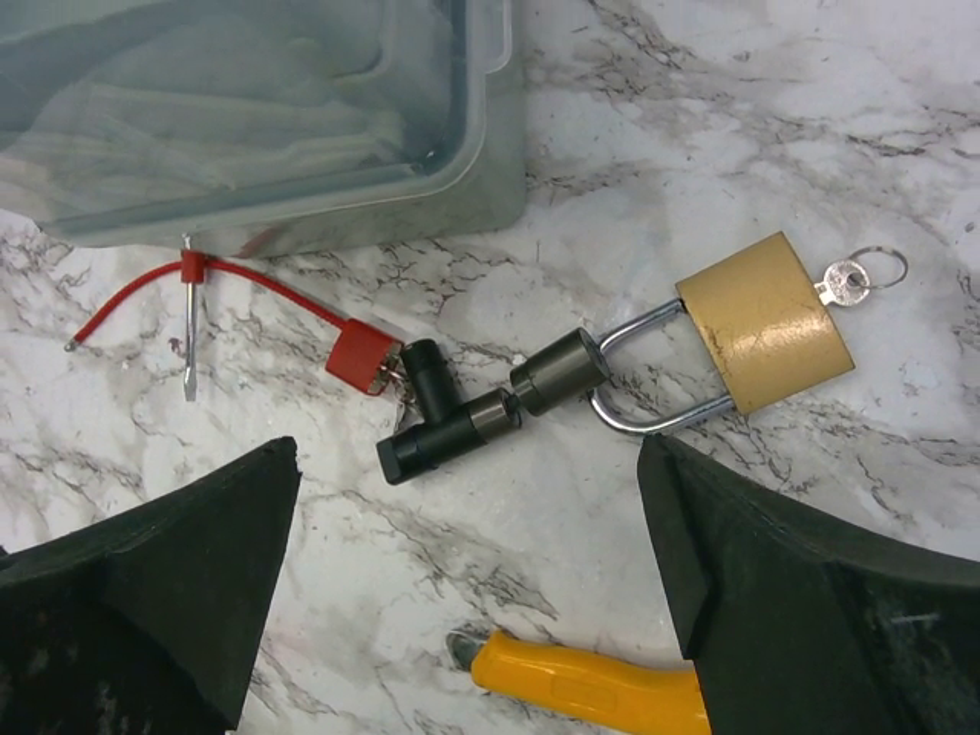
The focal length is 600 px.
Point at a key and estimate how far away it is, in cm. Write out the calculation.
Location: (846, 287)
Opposite edges: (842, 261), (842, 305)
Size in the image = 305 - 261 = 44 px
Real size: about 2.0 cm
Distance = focal length * real size / size in the image = 600 * 2.0 / 44 = 27.3 cm
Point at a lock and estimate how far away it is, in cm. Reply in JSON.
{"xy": [770, 336], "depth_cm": 25.7}
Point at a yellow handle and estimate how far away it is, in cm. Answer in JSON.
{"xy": [601, 689], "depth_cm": 27.4}
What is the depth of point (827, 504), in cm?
26.3
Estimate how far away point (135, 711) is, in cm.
8.3
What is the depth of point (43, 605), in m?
0.07
